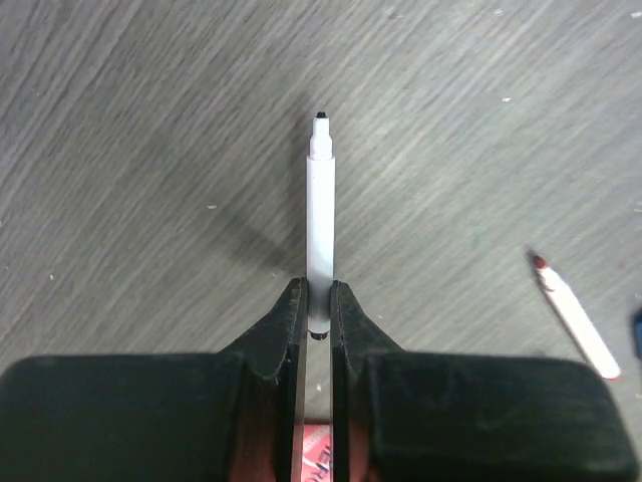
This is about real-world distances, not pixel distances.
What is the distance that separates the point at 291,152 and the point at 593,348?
0.165 m

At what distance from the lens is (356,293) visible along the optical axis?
164 mm

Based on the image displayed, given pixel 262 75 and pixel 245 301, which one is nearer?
pixel 262 75

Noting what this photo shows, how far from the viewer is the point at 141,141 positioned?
12.9cm

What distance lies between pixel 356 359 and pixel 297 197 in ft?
0.258

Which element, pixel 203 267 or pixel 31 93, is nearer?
pixel 31 93

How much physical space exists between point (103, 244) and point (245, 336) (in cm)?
8.6

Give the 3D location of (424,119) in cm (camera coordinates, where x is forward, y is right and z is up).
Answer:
(13.3, 3.5, 4.2)

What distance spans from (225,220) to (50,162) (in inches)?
2.36

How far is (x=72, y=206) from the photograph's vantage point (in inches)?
5.41

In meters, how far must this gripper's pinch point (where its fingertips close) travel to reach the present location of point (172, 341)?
0.069

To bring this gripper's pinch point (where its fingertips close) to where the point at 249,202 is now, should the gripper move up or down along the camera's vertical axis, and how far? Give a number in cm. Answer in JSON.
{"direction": "up", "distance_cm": 3.1}

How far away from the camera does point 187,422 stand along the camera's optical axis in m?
0.034

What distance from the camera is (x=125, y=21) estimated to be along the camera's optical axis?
0.372 feet

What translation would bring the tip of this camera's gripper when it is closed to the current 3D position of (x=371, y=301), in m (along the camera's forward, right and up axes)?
(0.017, 0.024, -0.008)

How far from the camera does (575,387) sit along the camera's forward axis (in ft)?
0.108

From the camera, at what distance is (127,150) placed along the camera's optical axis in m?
0.130

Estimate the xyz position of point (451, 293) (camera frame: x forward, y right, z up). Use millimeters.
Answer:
(168, 56, -22)

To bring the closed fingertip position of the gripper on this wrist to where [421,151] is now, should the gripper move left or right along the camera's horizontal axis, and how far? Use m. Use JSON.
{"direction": "right", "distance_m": 0.038}

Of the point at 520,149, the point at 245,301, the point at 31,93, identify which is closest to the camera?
the point at 31,93

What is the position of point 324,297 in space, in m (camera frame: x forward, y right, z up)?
(0.142, 0.001, -0.020)

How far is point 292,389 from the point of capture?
0.309ft

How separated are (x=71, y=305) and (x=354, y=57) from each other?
0.466ft

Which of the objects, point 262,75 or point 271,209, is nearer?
point 262,75

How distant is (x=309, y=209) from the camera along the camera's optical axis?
130 millimetres

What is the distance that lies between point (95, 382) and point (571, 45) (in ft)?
0.512

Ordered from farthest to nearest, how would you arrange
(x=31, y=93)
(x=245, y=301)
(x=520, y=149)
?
(x=245, y=301)
(x=520, y=149)
(x=31, y=93)
